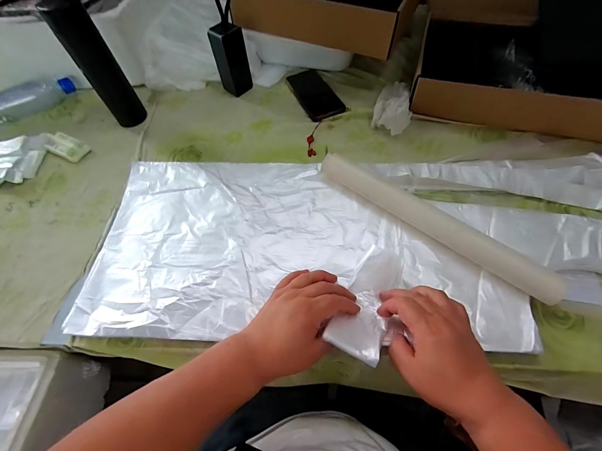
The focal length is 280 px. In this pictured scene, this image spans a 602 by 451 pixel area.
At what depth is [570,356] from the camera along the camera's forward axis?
13.49 inches

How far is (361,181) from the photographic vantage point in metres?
0.451

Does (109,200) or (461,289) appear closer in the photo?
(461,289)

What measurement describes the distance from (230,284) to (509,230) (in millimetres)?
416

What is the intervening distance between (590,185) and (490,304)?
11.63 inches

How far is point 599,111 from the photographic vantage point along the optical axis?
0.478 metres

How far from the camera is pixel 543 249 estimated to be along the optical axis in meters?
0.399

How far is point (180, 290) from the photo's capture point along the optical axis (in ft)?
1.332

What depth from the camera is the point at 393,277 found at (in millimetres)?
394

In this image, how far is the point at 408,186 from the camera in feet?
1.605

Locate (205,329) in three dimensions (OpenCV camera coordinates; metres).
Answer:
(-0.127, 0.139, 0.378)

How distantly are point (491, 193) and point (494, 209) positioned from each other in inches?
2.11

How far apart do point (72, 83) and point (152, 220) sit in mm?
501

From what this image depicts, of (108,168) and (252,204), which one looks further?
(108,168)

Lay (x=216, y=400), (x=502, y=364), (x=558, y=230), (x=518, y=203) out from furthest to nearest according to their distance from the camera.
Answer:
(x=518, y=203), (x=558, y=230), (x=502, y=364), (x=216, y=400)

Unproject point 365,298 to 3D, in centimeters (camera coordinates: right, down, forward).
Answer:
(8.8, 10.0, 38.8)

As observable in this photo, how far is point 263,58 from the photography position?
701mm

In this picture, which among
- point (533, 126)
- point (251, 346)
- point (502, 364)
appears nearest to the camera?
point (251, 346)

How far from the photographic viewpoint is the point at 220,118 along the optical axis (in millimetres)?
604

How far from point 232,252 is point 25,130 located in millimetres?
629

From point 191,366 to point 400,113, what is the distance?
534 millimetres

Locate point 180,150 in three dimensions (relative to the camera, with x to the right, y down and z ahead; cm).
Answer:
(-24.4, -15.3, 57.9)
